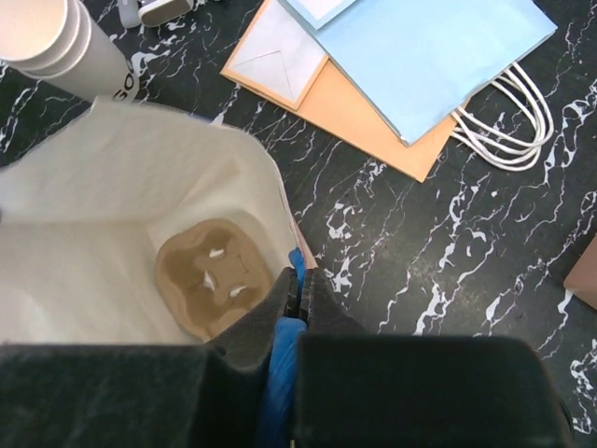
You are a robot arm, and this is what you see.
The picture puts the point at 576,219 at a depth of 40.5 cm.
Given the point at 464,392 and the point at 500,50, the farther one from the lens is the point at 500,50.
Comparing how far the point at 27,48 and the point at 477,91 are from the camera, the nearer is the point at 27,48.
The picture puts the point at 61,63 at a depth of 37.9 cm.
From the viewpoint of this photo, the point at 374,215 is 44.0 cm away.
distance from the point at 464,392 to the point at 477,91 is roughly 47.1 cm
